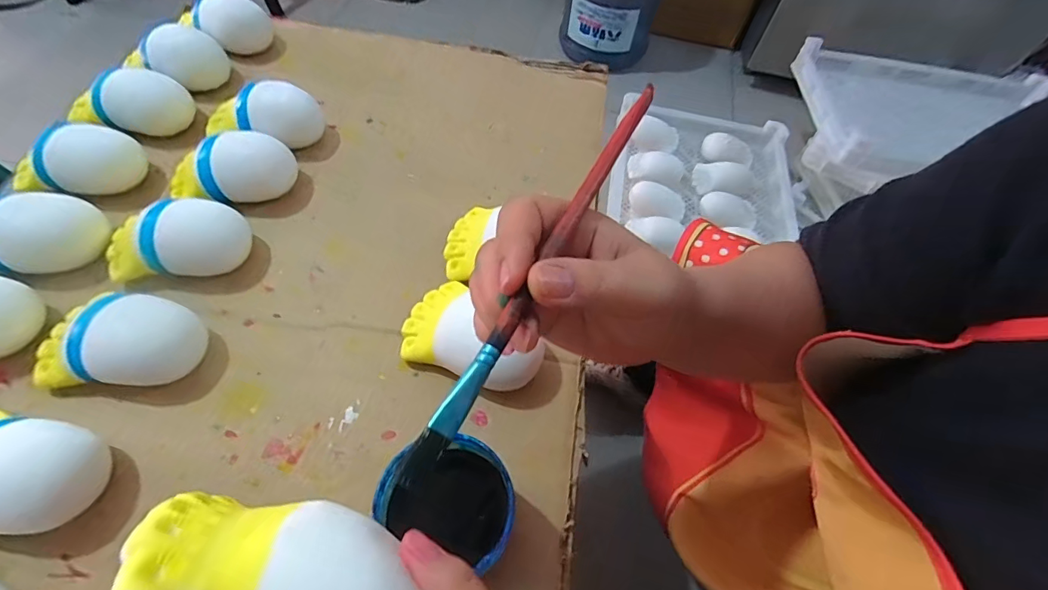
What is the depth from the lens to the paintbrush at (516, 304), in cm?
18.4
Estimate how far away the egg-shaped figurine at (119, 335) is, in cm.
36.8
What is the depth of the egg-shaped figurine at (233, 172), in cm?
45.9
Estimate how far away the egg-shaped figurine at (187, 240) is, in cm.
41.6
